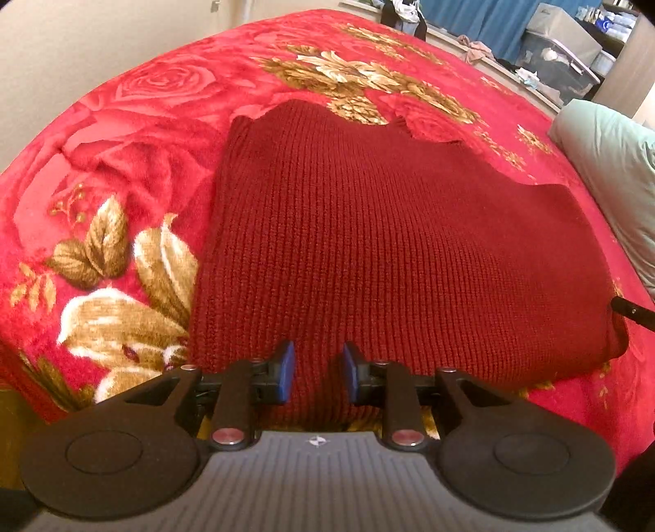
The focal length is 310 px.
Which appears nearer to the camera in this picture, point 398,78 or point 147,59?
point 398,78

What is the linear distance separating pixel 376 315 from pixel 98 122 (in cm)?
36.8

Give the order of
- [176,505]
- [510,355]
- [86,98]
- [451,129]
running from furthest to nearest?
[451,129], [86,98], [510,355], [176,505]

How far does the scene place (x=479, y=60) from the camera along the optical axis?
1.453 m

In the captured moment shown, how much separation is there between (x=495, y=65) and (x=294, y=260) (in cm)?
223.0

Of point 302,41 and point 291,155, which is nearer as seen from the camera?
point 291,155

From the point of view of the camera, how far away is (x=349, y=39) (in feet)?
2.346

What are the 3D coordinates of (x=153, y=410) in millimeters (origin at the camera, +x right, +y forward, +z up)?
(-42, 64, -35)

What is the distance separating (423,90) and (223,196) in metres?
0.601

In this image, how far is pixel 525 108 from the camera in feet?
3.321

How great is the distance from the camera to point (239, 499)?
0.042m

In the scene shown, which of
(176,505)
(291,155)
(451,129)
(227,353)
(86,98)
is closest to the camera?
(176,505)

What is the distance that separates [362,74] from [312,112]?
379 millimetres

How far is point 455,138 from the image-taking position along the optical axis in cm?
45.3

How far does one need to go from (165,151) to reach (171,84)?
0.179 m

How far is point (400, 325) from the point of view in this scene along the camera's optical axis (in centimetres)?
16.8

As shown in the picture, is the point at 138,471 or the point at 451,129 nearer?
the point at 138,471

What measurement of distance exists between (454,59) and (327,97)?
47.16 inches

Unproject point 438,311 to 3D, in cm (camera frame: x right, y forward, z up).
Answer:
(7.3, 17.8, -2.3)

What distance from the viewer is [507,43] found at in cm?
161.0

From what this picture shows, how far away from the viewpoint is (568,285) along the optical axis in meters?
0.231

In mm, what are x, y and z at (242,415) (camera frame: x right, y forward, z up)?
(-19, 69, -35)

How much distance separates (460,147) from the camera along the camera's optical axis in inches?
13.83
